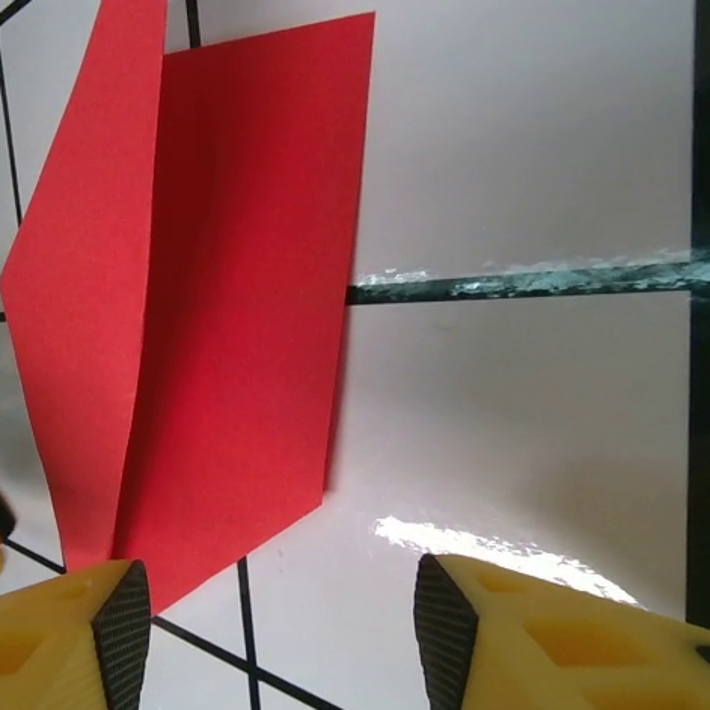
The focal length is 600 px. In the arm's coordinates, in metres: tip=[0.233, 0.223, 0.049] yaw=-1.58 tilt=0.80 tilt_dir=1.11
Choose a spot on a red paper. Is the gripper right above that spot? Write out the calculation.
Red paper: pixel (258, 146)
Where the gripper would land: (410, 515)
Gap right in the picture ≈ -0.037 m
Gap up in the picture ≈ 0.078 m
Picture right, in the arm's axes = (cos(yaw), sin(yaw)) = (cos(-1.58), sin(-1.58)) = (-0.009, -1.000)
Picture up, in the arm's axes = (-sin(yaw), cos(yaw)) = (1.000, -0.009)
Move = gap right × picture right + gap up × picture up = -0.037 × (-0.009, -1.000) + 0.078 × (1.000, -0.009) = (0.078, 0.036) m
Goal = tip + move = (0.233, 0.223) + (0.078, 0.036) = (0.311, 0.259) m
Distance to move = √(0.078² + 0.036²) = 0.086 m
Lined up (within 0.02 m)? 0.086 ≥ 0.02, so no
